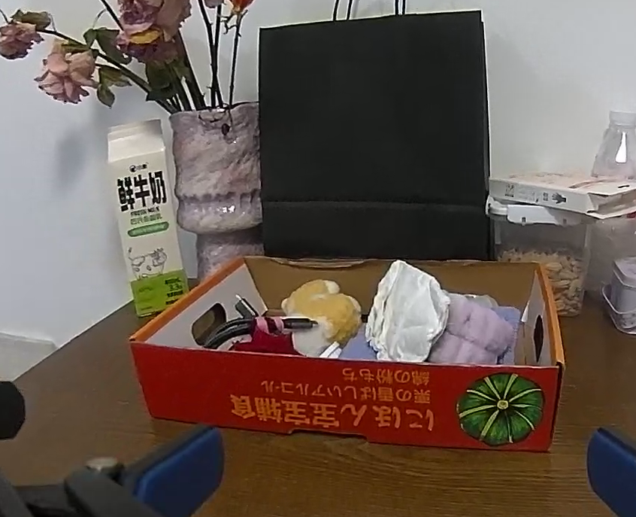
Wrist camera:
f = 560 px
**Question:** the camera and the point at 10,190 less than 400 millimetres apart? (Y/N)
**Answer:** N.

**Question:** How far back from the lens is the box at 346,402?
**Answer:** 384 millimetres.

**Question:** Is the point at 331,294 out past 240 millimetres from the camera? (Y/N)
**Answer:** Y.

**Question:** Are the camera and the point at 253,12 separated by more than 400 millimetres? (Y/N)
**Answer:** Y.

**Question:** The point at 447,409 or the point at 204,335: which one is nearer the camera?
**Answer:** The point at 447,409.

**Question:** In this image, which is closer: the point at 72,56 or the point at 137,436?
**Answer:** The point at 137,436.

**Question:** Tell me the distance between the point at 253,12 and the box at 346,402.
**Answer:** 542 millimetres.

